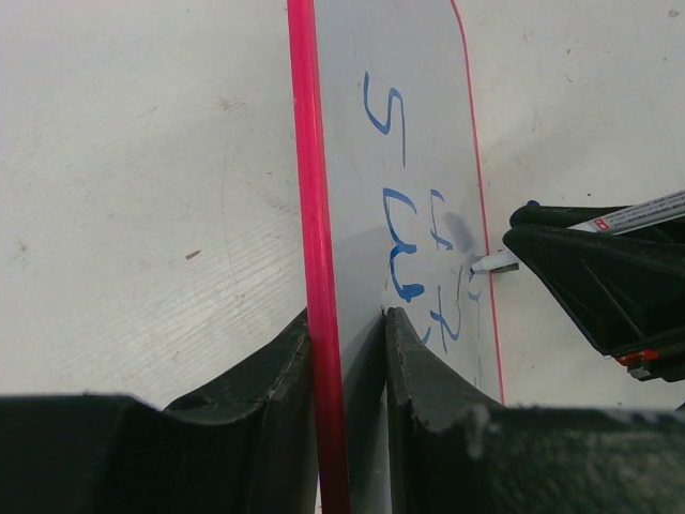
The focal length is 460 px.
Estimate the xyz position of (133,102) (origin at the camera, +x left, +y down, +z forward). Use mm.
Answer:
(168, -125, 385)

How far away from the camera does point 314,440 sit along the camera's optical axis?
12.8 cm

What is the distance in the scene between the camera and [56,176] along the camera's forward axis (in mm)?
372

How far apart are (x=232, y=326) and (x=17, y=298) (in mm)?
159

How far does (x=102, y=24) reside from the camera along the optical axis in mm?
391

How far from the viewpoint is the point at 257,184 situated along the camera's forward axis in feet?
1.268

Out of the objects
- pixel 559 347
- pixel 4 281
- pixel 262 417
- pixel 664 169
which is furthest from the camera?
pixel 664 169

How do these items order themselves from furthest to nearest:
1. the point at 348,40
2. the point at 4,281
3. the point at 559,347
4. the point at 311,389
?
1. the point at 559,347
2. the point at 4,281
3. the point at 348,40
4. the point at 311,389

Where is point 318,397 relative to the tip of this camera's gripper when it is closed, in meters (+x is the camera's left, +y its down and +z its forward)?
(0.010, 0.016, -0.033)

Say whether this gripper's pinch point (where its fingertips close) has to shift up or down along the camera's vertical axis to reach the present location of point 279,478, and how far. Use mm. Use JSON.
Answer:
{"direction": "down", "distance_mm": 21}

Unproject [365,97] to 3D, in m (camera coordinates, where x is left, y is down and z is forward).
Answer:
(-0.009, -0.056, 0.165)

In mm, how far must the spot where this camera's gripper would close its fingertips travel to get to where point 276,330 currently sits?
234

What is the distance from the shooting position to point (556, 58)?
0.438 m

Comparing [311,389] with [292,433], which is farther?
[311,389]

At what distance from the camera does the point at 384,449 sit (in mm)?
139

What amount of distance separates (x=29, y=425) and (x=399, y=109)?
0.636 feet

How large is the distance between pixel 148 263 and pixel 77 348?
0.264 feet

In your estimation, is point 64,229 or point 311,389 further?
point 64,229

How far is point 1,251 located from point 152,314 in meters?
0.120

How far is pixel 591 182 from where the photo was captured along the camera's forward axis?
424 millimetres

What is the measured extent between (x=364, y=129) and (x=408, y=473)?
0.120 meters

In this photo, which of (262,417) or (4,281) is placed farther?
(4,281)

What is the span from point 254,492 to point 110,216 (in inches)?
14.02

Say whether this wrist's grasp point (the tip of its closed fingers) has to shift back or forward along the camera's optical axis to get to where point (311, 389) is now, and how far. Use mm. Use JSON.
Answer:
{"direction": "back", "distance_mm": 32}

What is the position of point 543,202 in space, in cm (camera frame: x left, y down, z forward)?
(-18.6, -5.0, 41.6)

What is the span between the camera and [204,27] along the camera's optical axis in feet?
1.308

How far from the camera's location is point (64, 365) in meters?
0.356
